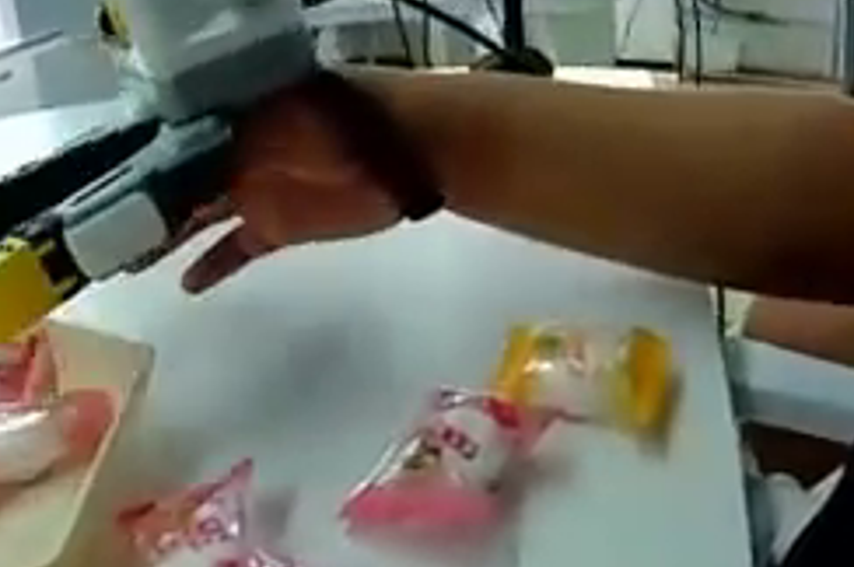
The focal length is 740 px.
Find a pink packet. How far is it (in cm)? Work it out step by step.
Location: (439, 477)
Opposite edges: (406, 433), (499, 513)
Size in the image = √((499 − 406)² + (513 − 433)²) = 123 px
Real size ≈ 3.8 cm
Distance from the camera = focal length × real size / size in the image = 740 × 3.8 / 123 = 22.9 cm
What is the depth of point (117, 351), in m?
0.28
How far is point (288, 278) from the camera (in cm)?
39.4
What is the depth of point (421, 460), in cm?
22.4
